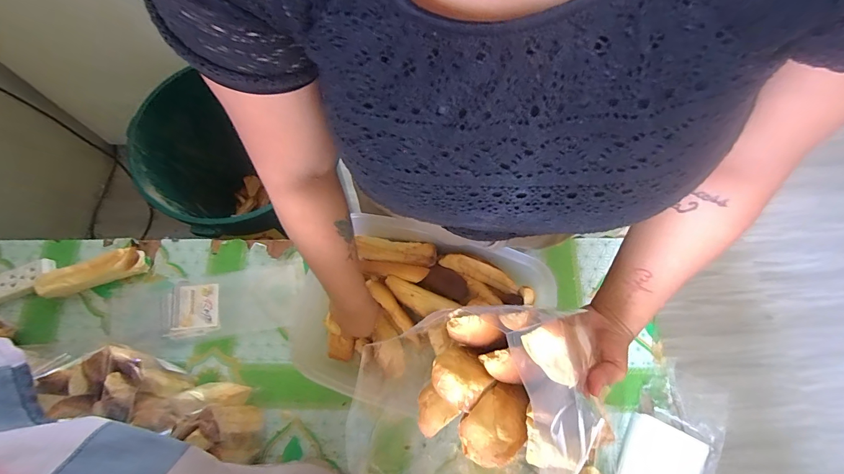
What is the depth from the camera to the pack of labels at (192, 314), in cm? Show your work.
Edge pixels: (166, 310), (219, 310)
True size across the line of sight ~ 8.9 cm
Size in the image = 219 - 166 = 53 px
Focal length ~ 370 px
Distance = focal length * true size / size in the image = 370 * 8.9 / 53 = 62.1 cm
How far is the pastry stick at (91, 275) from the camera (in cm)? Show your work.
Edge pixels: (33, 290), (145, 256)
True size across the line of sight ~ 19.0 cm
Size in the image = sqrt((145 - 33)**2 + (290 - 256)**2) = 117 px
Distance = focal length * true size / size in the image = 370 * 19.0 / 117 = 60.1 cm
